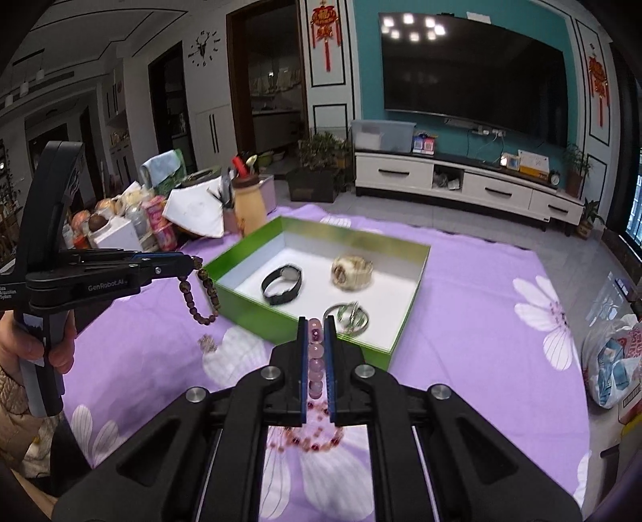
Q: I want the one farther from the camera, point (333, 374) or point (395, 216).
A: Looks like point (395, 216).
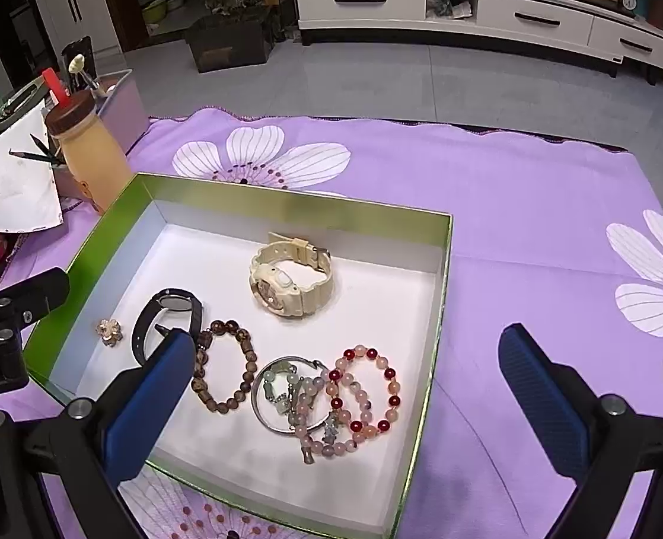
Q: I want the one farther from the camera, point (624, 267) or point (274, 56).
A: Looks like point (274, 56).
